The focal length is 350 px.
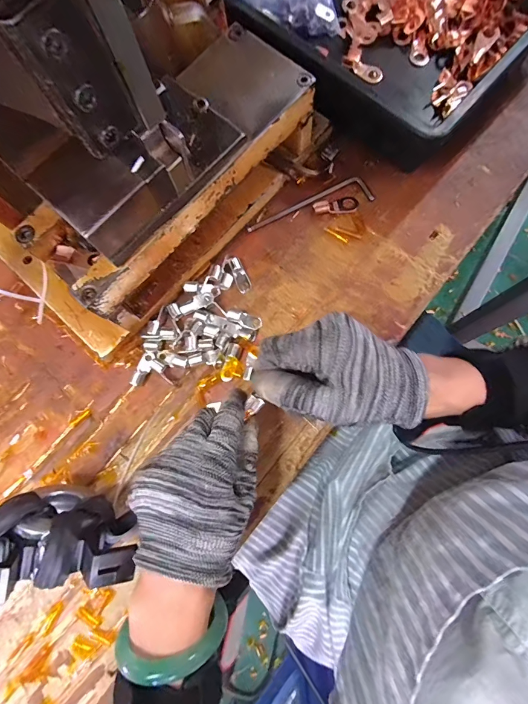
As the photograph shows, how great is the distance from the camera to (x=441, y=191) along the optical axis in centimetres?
33.3

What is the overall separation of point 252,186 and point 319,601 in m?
0.42

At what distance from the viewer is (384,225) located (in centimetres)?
33.0

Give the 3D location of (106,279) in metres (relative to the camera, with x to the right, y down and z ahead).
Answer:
(-0.110, -0.051, 0.246)

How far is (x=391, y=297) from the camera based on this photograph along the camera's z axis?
0.32 m

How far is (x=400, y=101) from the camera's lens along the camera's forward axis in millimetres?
352

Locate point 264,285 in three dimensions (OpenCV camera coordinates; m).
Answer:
(0.001, -0.061, 0.327)

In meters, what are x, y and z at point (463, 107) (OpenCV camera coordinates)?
(0.158, -0.194, 0.280)

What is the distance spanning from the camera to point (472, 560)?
0.17 m

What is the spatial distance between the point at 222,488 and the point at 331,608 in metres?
0.25

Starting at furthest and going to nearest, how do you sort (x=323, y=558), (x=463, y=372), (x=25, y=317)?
(x=323, y=558)
(x=25, y=317)
(x=463, y=372)

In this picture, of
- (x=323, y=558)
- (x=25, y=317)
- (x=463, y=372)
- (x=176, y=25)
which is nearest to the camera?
(x=463, y=372)

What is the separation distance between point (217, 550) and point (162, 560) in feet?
0.11

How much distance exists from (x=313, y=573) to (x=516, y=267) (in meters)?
1.06

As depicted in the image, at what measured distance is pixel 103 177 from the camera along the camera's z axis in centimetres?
21.1

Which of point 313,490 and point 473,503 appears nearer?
point 473,503

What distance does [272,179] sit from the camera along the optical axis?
0.33 metres

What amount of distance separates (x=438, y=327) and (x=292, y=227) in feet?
0.98

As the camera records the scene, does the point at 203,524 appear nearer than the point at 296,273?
Yes

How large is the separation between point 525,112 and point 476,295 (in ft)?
1.56

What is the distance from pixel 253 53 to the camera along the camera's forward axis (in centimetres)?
27.8

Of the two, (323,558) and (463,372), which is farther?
(323,558)

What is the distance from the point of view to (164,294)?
0.31 m
